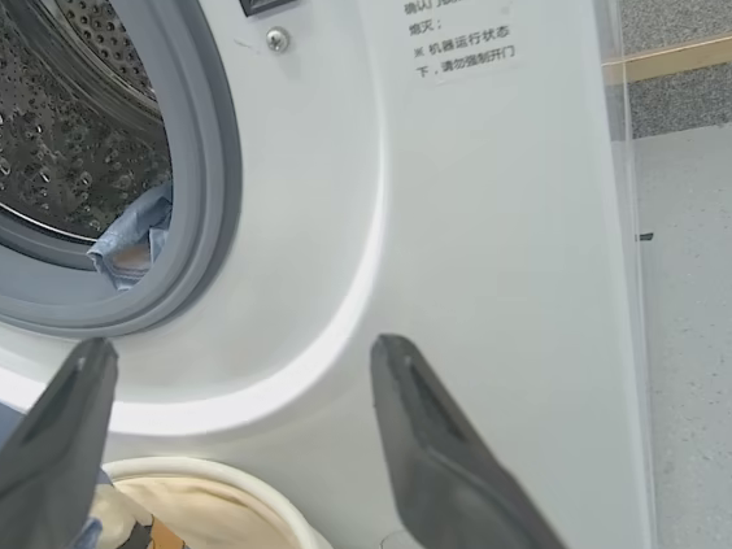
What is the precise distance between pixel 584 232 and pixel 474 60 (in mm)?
76

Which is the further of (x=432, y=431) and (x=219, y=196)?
(x=219, y=196)

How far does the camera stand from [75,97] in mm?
674

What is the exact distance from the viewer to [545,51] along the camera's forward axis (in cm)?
20.0

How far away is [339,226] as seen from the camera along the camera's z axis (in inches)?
11.29

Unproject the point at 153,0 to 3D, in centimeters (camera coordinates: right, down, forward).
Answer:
(-7.9, -10.3, 22.6)

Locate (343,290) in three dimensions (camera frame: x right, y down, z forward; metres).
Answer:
(-0.012, 0.007, 0.312)

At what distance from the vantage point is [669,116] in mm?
878

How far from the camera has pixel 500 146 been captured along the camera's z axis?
224mm

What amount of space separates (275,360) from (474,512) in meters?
0.301

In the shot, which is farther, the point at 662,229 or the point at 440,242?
the point at 662,229

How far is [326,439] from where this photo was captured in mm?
377

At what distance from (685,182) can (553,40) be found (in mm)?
698

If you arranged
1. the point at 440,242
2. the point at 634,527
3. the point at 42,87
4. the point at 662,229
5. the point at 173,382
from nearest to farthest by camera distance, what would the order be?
the point at 440,242
the point at 634,527
the point at 173,382
the point at 42,87
the point at 662,229

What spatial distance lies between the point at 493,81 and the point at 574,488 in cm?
23.0

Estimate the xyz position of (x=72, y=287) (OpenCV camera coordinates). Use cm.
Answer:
(-19.9, 0.9, 40.7)

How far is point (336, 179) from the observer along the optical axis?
27.0cm

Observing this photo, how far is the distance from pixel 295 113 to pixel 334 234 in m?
0.062

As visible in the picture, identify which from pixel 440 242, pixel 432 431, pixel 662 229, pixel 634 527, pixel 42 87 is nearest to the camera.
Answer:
pixel 432 431

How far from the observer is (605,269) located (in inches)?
9.88

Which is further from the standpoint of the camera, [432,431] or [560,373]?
[560,373]

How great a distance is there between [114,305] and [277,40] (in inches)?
8.69

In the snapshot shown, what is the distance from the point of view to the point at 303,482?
42.0 cm
